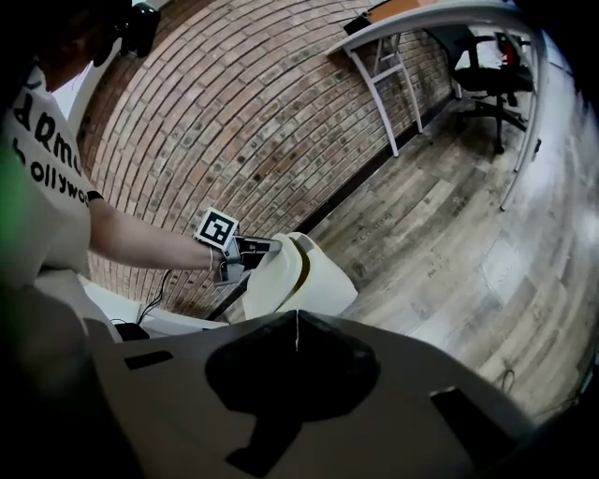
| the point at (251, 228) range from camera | 82.1 cm |
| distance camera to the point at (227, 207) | 69.0 cm |
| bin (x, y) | (323, 282) |
